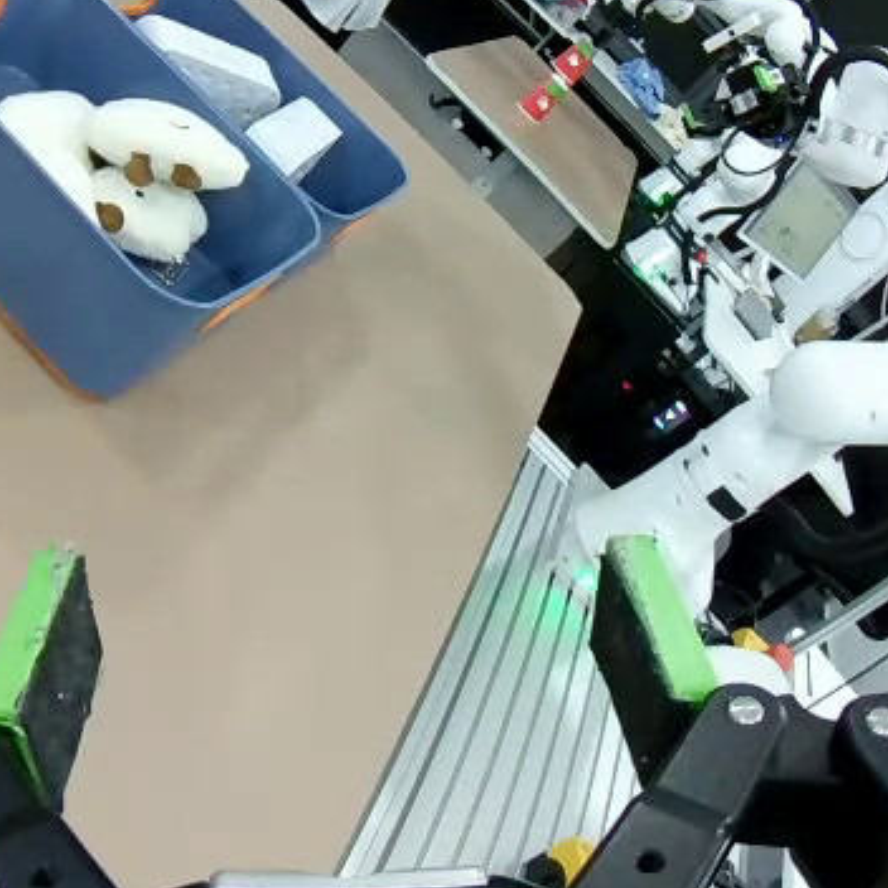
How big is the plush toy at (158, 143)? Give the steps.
True size ≈ 9.7 cm
Edges: (88, 137), (241, 152)
Size in pixels = √((241 - 88)² + (152 - 137)²) = 154 px
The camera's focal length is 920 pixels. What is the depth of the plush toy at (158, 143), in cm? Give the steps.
Depth = focal length · true size / size in pixels = 920 · 9.7 / 154 = 57.9 cm
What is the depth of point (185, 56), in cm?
67.2
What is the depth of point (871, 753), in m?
0.086
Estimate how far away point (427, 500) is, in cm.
64.4
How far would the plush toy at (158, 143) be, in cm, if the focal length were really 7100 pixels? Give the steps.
Depth = focal length · true size / size in pixels = 7100 · 9.7 / 154 = 447.2 cm
